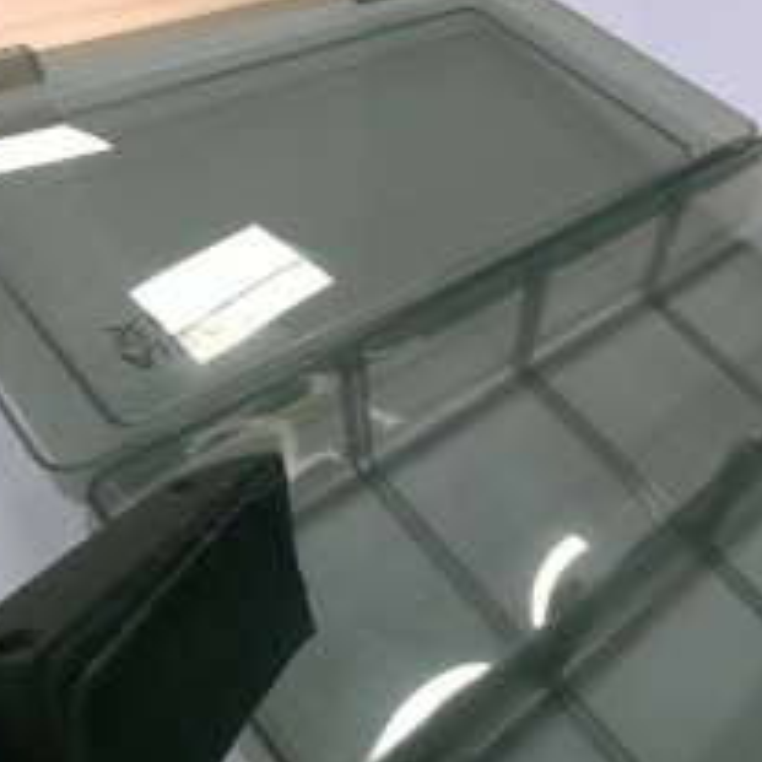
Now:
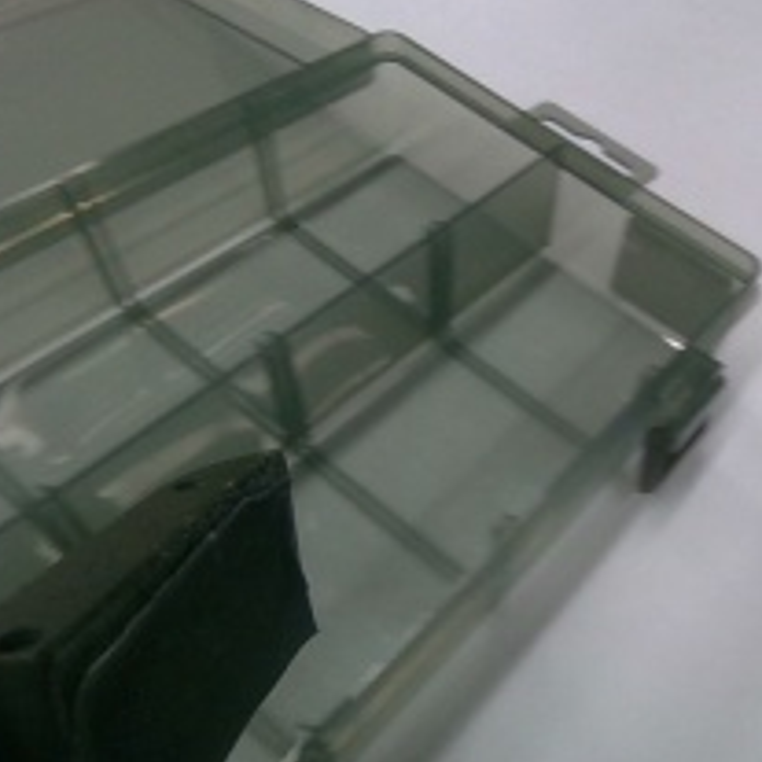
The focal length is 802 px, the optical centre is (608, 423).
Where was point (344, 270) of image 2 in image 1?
[713, 356]
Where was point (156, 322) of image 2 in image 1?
[546, 386]
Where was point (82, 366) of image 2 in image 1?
[486, 425]
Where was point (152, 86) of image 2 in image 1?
[518, 145]
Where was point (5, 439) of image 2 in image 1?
[424, 496]
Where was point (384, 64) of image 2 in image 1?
out of view
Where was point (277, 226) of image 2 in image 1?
[645, 301]
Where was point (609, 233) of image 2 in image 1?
out of view
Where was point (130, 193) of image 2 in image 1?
[567, 263]
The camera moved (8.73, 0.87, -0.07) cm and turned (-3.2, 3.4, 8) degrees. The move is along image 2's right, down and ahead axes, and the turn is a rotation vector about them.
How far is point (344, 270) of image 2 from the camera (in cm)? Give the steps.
Match in image 1: (713, 356)
Lens distortion: small
Without the rotation = (713, 356) rotated by (3.2, -3.4, -8) degrees = (652, 301)
Parallax in x = 652 - 344 = 308 px
Pixels from centre = 652 - 608 = 44 px
Depth = (focal length * move right - pixels from centre * move ahead) / parallax = (802 * 8.73 - 44 * (-0.07)) / 308 = (7001.46 - (-3.08)) / 308 = 7004.54 / 308 = 22.7 cm
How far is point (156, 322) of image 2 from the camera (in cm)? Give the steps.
Match in image 1: (546, 386)
Lens distortion: small
Without the rotation = (546, 386) rotated by (3.2, -3.4, -8) degrees = (490, 353)
Parallax in x = 490 - 156 = 334 px
Pixels from centre = 490 - 608 = -118 px
Depth = (focal length * move right - pixels from centre * move ahead) / parallax = (802 * 8.73 - (-118) * (-0.07)) / 334 = (7001.46 - 8.26) / 334 = 6993.2 / 334 = 20.9 cm
